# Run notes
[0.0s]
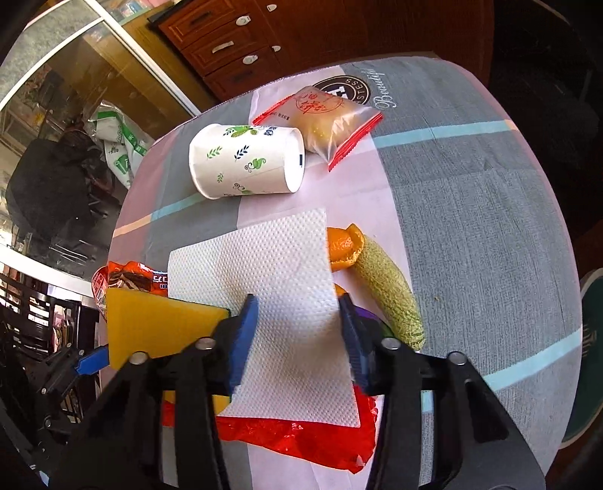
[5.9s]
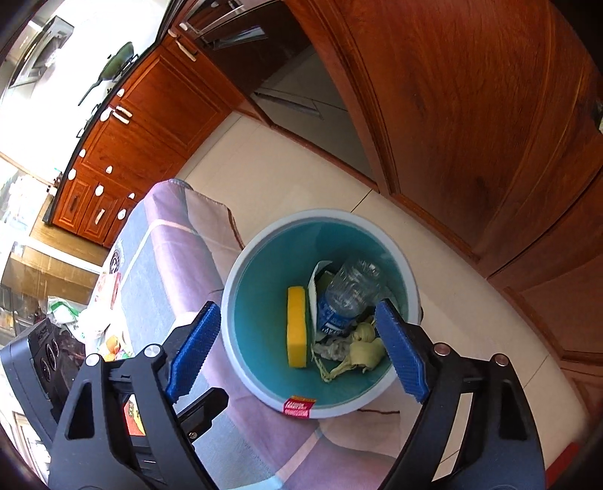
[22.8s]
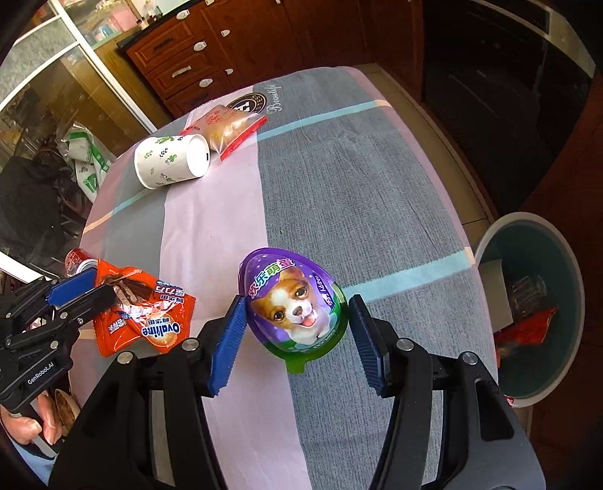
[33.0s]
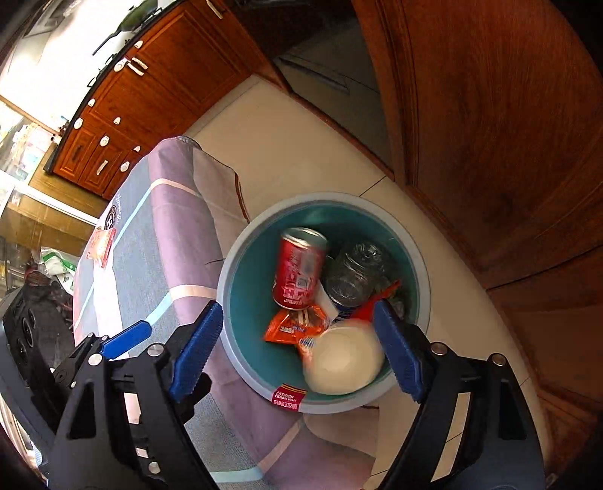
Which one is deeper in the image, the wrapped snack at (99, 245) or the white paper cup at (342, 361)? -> the wrapped snack
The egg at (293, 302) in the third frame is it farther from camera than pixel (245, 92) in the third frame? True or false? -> false
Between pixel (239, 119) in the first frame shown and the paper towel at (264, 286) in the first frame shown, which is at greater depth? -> pixel (239, 119) in the first frame shown
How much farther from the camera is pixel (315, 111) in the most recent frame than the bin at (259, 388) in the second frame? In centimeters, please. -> 52.0cm
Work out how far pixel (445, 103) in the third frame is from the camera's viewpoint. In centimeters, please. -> approximately 58.0cm
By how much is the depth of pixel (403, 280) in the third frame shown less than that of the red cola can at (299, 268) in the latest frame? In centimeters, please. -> 12.5cm
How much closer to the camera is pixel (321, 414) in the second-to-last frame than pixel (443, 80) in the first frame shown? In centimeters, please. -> 5.0cm
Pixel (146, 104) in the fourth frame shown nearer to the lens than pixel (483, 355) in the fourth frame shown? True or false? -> false
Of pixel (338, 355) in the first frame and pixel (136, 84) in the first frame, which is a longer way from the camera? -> pixel (136, 84) in the first frame
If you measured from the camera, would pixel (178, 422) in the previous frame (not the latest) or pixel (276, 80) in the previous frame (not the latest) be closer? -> pixel (178, 422) in the previous frame (not the latest)
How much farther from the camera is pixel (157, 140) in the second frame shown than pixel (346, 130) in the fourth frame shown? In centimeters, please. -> 40.5cm
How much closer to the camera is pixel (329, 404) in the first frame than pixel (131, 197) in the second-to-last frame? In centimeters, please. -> 19.2cm
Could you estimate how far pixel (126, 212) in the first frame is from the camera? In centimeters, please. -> approximately 31.3cm
